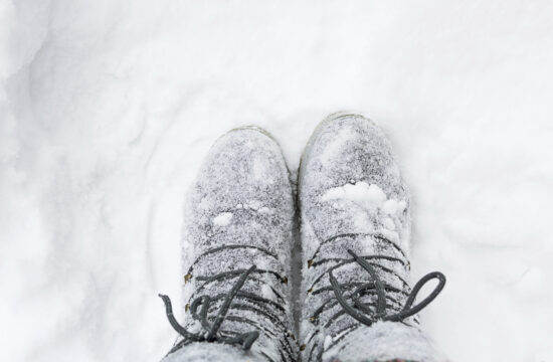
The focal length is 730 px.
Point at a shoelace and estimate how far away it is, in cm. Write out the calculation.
Location: (381, 296)
Edges: (336, 297), (442, 289)
Size in pixels = √((442 − 336)² + (297 − 289)²) = 106 px
Real size ≈ 9.5 cm
Depth = focal length × real size / size in pixels = 730 × 9.5 / 106 = 65.4 cm
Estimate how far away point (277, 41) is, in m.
0.823
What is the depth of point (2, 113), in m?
0.754
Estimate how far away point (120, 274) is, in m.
0.824
